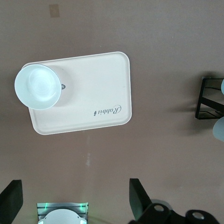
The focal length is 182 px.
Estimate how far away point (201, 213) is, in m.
0.09
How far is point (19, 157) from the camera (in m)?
0.60
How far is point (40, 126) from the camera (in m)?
0.56
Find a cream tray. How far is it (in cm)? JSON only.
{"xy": [91, 89], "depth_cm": 53.4}
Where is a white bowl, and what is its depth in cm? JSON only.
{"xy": [38, 86], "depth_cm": 50.6}
